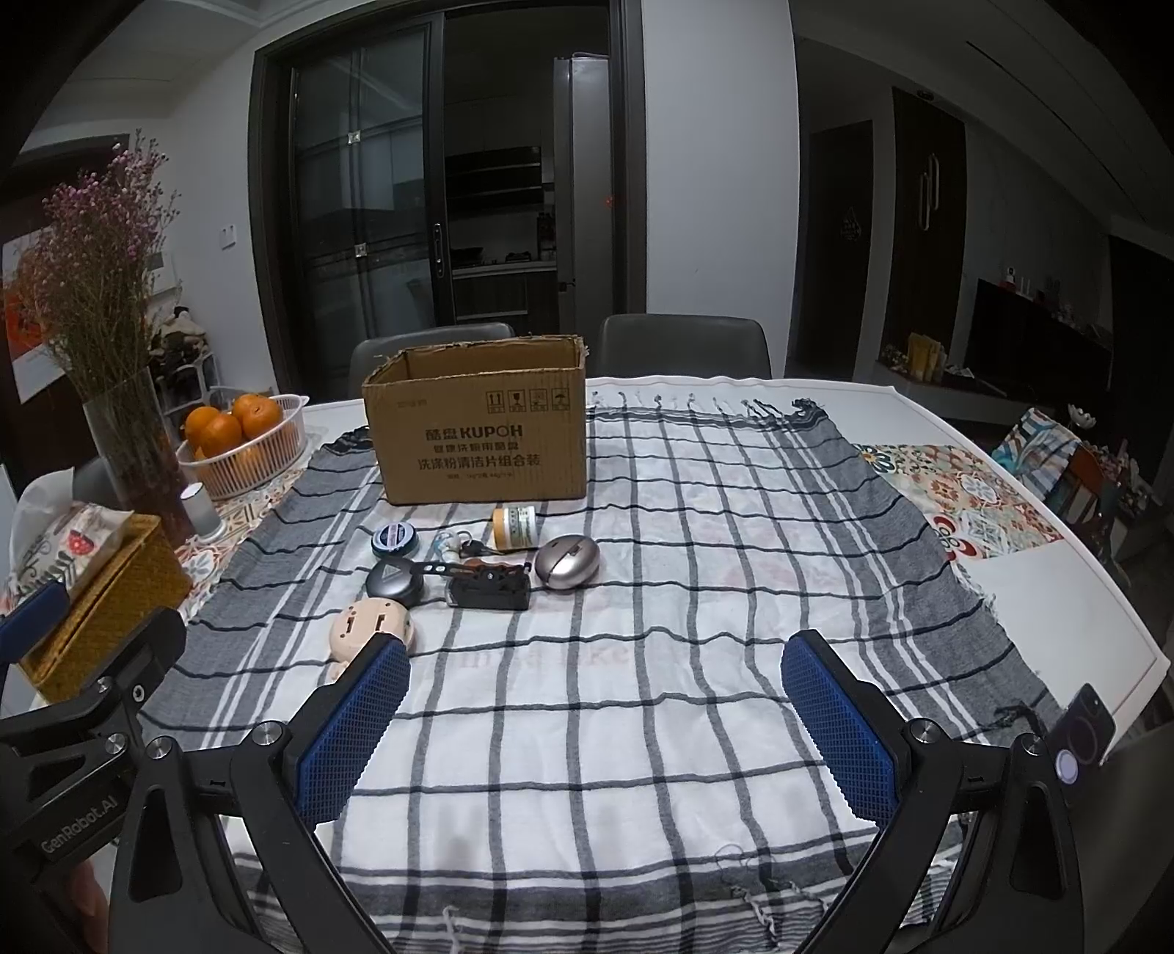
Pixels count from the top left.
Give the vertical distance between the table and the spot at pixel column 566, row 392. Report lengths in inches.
Its height is 5.0 inches.
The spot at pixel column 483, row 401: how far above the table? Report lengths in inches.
Its height is 4.8 inches.
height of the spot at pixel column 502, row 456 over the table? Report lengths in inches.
Its height is 2.4 inches.
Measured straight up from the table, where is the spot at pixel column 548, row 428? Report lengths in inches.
It's 3.5 inches up.
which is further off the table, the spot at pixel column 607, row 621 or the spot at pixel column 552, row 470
The spot at pixel column 552, row 470 is higher.
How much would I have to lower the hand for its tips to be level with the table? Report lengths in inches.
The tips are 6.7 inches up.
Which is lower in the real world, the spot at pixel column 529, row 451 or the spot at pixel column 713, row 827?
The spot at pixel column 713, row 827 is lower.
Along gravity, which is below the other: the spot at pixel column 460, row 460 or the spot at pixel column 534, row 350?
The spot at pixel column 460, row 460 is lower.
